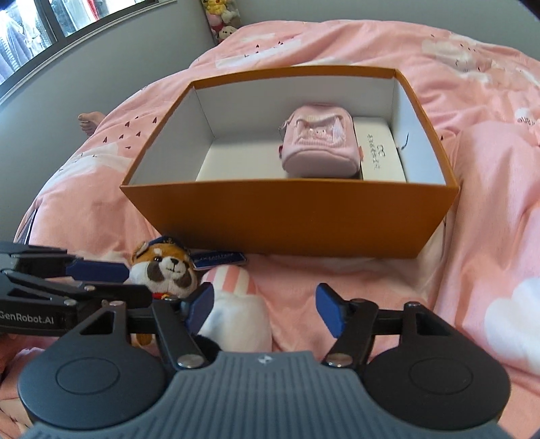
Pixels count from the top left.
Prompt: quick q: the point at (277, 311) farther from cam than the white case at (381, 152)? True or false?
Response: False

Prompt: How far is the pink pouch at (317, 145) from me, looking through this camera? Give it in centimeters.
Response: Maybe 26.8 cm.

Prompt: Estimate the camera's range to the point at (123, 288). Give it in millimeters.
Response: Around 143 mm.

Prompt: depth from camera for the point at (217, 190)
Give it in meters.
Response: Its depth is about 0.191 m.

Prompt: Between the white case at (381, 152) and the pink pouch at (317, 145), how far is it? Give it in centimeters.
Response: Somewhere around 8.6 cm.

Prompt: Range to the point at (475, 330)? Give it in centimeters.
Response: 13.9 cm, roughly.

